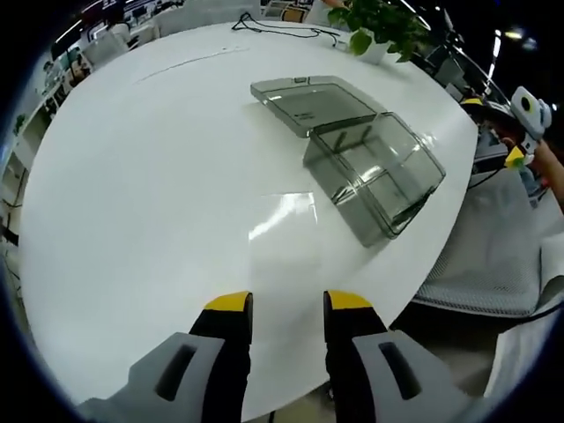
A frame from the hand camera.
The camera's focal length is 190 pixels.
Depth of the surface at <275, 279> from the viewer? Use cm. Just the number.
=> 14.2
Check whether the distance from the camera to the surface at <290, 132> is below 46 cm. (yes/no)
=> Yes.
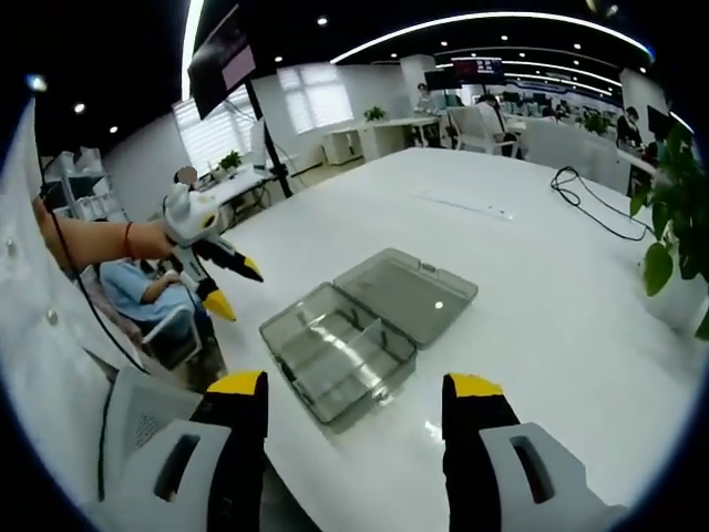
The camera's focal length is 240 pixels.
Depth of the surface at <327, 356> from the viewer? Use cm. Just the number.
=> 27.7
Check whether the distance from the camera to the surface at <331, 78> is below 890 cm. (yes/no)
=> Yes.
